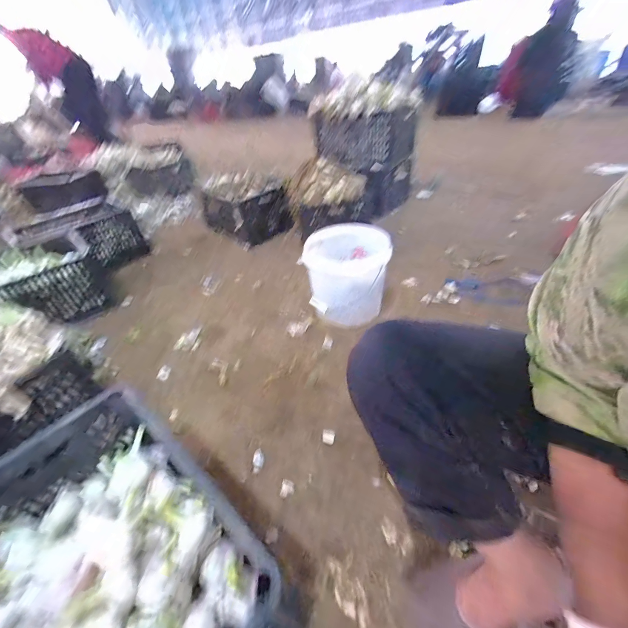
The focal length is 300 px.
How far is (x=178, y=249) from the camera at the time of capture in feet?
4.991

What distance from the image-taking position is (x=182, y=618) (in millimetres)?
393

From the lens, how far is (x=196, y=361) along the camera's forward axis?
2.874 ft

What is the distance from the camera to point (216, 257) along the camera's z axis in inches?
63.86

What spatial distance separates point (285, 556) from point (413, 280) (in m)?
0.883

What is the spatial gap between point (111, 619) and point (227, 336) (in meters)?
0.639

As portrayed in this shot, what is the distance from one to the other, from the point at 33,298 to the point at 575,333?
1.347 meters

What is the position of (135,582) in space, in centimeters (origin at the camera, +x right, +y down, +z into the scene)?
(-24.1, 36.3, 40.6)

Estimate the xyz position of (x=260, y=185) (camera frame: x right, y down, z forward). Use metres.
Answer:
(-0.251, -0.604, 1.411)

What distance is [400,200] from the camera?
1.853 m

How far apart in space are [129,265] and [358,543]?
1.373 metres

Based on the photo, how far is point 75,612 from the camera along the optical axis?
0.374 metres

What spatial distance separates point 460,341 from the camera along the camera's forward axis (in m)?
0.329

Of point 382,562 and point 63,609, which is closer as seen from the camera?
point 63,609

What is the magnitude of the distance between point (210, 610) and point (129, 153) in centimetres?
280.4

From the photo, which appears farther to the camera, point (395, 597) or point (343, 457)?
point (343, 457)

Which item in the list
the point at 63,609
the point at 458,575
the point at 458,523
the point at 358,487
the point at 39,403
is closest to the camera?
the point at 458,523

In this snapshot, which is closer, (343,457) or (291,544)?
(291,544)

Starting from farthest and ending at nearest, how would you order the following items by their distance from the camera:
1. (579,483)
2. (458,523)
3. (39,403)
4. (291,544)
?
(39,403) > (291,544) > (458,523) > (579,483)

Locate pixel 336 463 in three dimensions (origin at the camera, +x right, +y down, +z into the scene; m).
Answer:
(0.047, 0.311, 0.624)

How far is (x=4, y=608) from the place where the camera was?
15.55 inches

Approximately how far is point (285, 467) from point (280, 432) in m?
0.078

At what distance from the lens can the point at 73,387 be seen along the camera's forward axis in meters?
0.706
